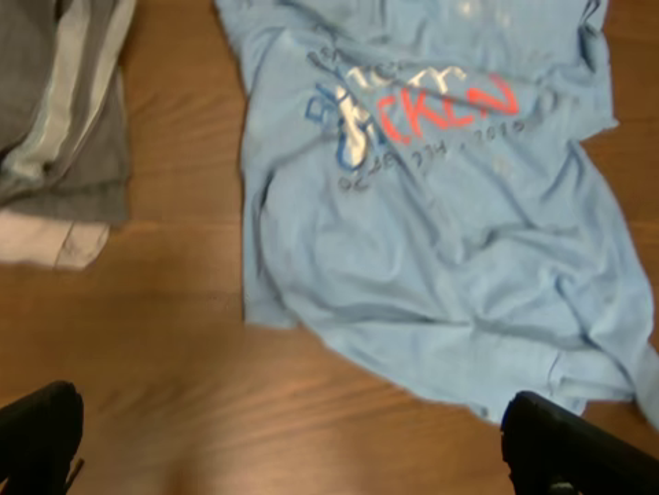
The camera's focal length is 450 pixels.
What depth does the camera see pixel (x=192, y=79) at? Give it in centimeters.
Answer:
42.6
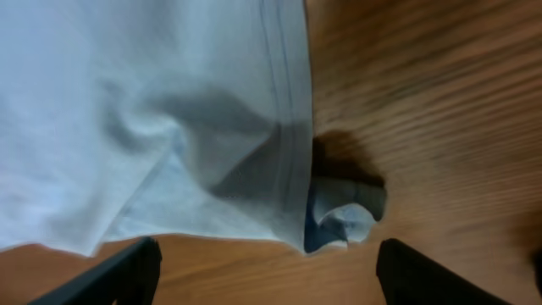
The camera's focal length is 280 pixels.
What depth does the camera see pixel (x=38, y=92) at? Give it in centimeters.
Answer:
14.6
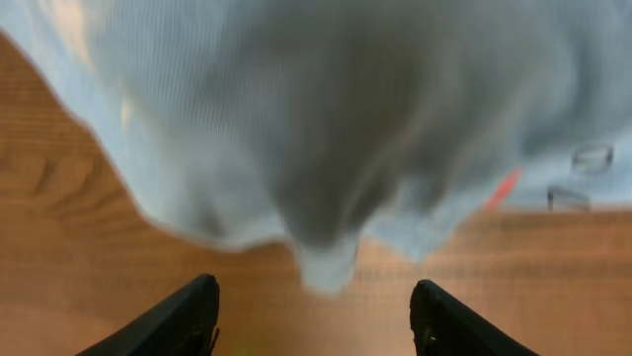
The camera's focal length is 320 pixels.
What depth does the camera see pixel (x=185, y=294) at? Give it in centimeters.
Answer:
7.8
